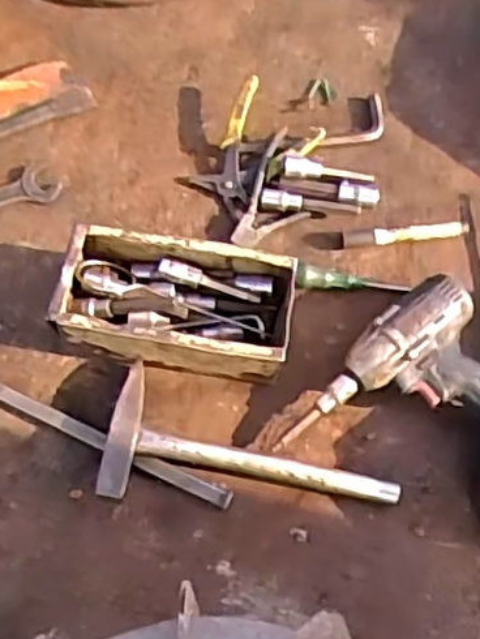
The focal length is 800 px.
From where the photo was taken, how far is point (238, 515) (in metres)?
0.726

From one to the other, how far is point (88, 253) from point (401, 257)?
1.018 feet

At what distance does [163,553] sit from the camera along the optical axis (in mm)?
710

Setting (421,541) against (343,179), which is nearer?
(421,541)

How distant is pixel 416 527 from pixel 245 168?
39.6cm

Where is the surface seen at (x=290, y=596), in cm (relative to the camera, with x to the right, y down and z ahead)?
(4.5, 24.9, 70.6)

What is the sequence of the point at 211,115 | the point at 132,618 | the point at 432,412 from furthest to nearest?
the point at 211,115 → the point at 432,412 → the point at 132,618

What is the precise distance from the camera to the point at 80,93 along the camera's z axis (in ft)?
2.792

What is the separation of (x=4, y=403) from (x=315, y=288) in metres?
0.317

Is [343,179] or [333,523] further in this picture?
[343,179]

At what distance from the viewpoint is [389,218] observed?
2.708 ft

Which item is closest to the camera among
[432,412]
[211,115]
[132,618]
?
[132,618]

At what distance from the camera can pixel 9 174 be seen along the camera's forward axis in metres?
0.819

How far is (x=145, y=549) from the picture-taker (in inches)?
27.98

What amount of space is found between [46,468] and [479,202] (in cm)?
50.6

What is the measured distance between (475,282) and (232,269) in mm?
247

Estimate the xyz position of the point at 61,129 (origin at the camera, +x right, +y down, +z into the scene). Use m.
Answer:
(-0.183, -0.194, 0.839)

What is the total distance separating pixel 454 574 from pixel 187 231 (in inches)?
16.63

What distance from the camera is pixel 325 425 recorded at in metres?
0.762

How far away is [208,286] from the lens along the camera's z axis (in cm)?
76.5

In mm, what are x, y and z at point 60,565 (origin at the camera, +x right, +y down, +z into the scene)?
(-159, 218, 700)

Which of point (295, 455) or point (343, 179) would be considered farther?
point (343, 179)

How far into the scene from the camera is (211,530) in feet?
2.365
